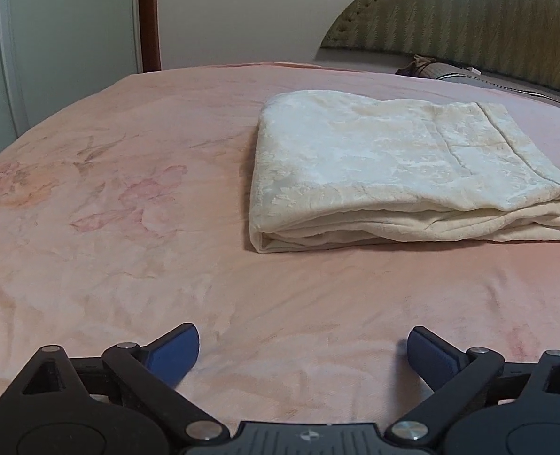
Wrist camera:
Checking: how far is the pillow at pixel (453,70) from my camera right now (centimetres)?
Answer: 105.1 cm
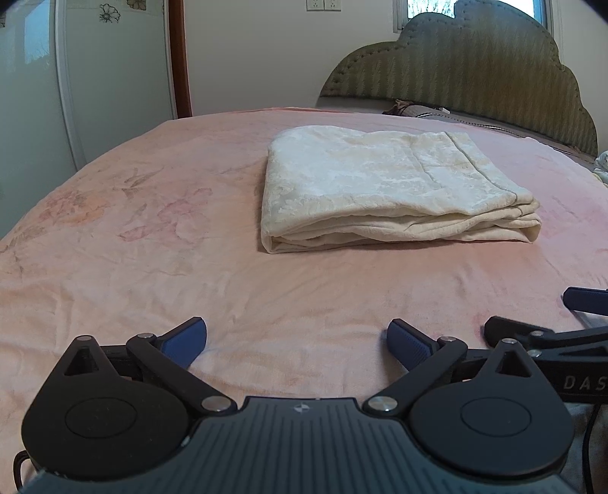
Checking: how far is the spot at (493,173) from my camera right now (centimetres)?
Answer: 25.7 cm
